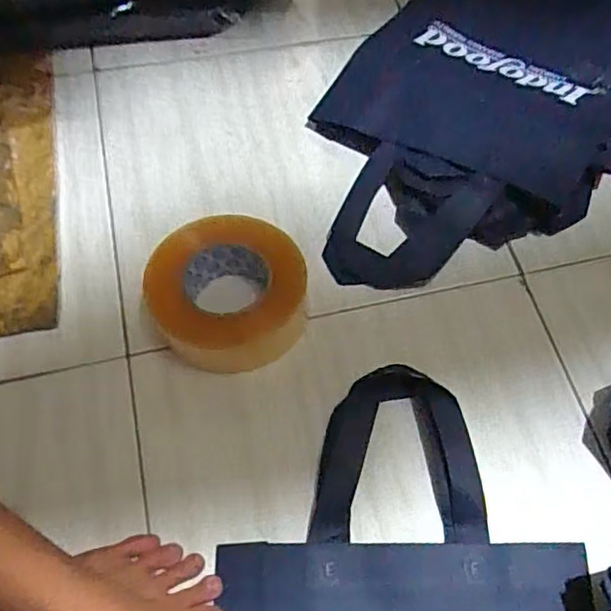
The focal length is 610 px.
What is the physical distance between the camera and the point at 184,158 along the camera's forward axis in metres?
0.729

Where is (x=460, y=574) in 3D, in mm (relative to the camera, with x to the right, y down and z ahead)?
(123, 214, 455)

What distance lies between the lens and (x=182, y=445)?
0.547 metres

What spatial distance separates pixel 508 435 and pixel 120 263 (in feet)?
1.371

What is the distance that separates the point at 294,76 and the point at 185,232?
11.76 inches

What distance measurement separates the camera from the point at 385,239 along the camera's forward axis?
24.67 inches

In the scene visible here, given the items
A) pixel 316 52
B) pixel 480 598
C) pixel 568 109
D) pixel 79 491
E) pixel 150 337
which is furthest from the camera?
pixel 316 52

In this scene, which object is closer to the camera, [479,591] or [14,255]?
[479,591]

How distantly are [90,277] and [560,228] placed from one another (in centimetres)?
48.8

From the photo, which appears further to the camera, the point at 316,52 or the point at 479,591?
the point at 316,52

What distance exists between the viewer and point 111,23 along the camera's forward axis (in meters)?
0.820

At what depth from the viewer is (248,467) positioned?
0.529 meters

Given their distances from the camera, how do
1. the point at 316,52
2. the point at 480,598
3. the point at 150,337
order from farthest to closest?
the point at 316,52 → the point at 150,337 → the point at 480,598

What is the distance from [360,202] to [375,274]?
85 mm

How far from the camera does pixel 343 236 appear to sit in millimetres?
634

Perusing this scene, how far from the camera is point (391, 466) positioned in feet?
1.715

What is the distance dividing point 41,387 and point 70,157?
280mm

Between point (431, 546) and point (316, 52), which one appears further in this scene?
point (316, 52)

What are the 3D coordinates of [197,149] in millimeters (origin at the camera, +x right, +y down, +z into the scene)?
(-120, -174, 733)

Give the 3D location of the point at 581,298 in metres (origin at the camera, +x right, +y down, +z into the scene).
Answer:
(0.286, -0.007, 0.607)

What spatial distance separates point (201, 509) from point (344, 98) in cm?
48.6

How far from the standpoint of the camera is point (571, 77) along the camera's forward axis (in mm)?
736

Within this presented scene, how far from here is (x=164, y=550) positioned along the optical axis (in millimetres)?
483
